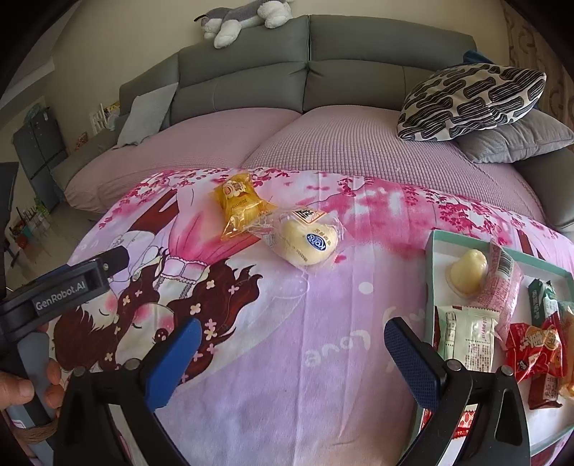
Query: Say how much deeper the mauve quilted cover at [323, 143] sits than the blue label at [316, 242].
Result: 22.8 centimetres
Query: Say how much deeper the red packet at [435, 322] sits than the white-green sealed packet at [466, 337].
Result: 2.7 centimetres
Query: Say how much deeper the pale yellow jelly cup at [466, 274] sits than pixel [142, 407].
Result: 12.1 centimetres
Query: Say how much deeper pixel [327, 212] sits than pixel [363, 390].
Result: 13.3 centimetres
